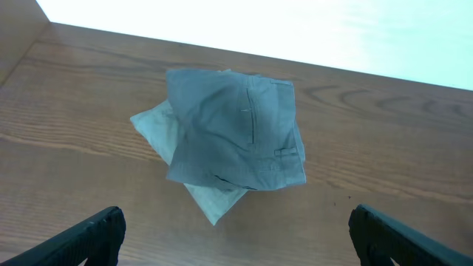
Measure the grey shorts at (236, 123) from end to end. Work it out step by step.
Actual size ≈ 23.5 cm
Endpoints: (236, 72), (236, 187)
Apparent size = 187 - 72 = 115 px
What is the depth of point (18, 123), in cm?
51.5
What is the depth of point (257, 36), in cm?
62.3
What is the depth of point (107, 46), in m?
0.64
